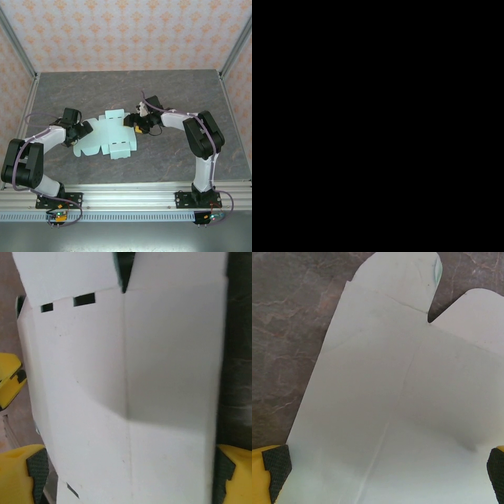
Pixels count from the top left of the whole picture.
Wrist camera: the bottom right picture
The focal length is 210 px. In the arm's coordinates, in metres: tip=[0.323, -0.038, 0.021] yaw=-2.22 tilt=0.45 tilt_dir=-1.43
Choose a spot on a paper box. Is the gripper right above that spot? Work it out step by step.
Paper box: at (431, 388)
Where the gripper would land: (381, 443)
Gap right in the picture ≈ 0.027 m
Gap up in the picture ≈ 0.027 m
Picture right, in the arm's axes = (cos(yaw), sin(yaw)) = (cos(-2.22), sin(-2.22)) = (-0.605, -0.797)
Picture up, in the arm's axes = (-sin(yaw), cos(yaw)) = (0.797, -0.605)
Move = gap right · picture right + gap up · picture up = 0.027 · (-0.605, -0.797) + 0.027 · (0.797, -0.605) = (0.005, -0.038) m
New position = tip + move = (0.323, -0.038) + (0.005, -0.038) = (0.328, -0.076) m
Length of the move = √(0.005² + (-0.038)²) = 0.038 m
Lined up (within 0.02 m)? 0.038 ≥ 0.02, so no
